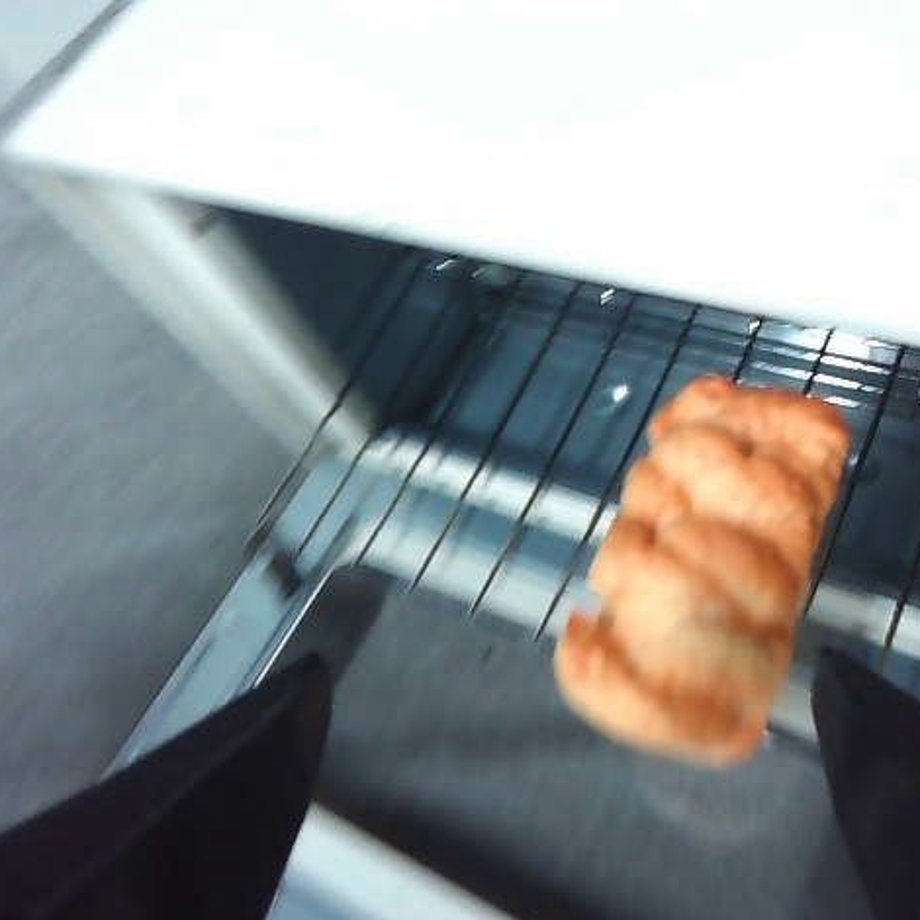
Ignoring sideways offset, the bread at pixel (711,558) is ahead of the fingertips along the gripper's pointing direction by 9 cm.
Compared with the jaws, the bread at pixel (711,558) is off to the right.
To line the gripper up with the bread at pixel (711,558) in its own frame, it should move 3 cm right and 3 cm down.
